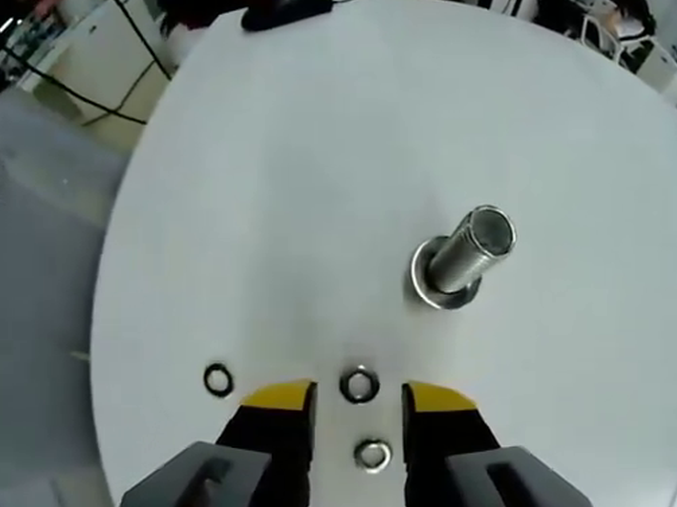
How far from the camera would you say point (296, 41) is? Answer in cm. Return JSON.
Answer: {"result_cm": 23}
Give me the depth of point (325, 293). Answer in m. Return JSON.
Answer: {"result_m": 0.14}
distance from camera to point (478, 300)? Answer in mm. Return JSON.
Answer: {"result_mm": 137}
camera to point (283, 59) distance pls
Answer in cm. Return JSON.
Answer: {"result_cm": 21}
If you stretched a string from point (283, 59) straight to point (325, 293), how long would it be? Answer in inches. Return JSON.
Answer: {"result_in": 8}
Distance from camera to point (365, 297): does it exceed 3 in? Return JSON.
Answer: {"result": true}
